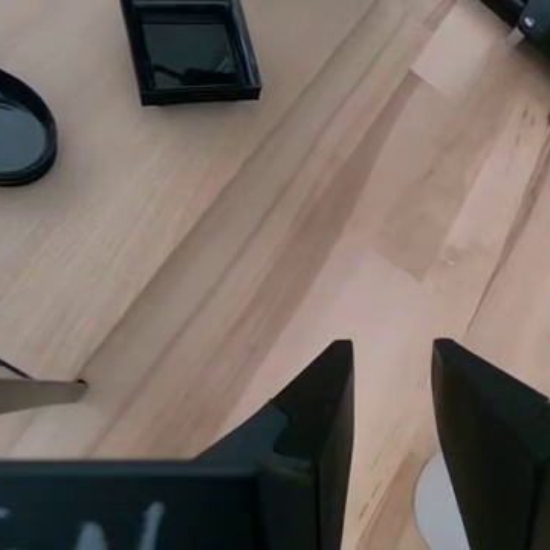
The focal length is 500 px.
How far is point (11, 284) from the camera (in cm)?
22.6
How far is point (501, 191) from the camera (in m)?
0.40
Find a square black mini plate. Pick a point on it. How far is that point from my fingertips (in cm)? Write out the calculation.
Where the fingertips would meet: pixel (396, 366), depth ≈ 11.0 cm
Square black mini plate: pixel (196, 63), depth ≈ 26.5 cm
Forward = object depth - fingertip depth = 26.5 - 11.0 = 15.5 cm
Right of the fingertips ≈ -9.3 cm
Down from the fingertips ≈ -13.6 cm
Total distance = √(forward² + right² + down²) = √(15.5² + (-9.3)² + (-13.6)²) = 22.6 cm
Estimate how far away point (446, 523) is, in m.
0.32
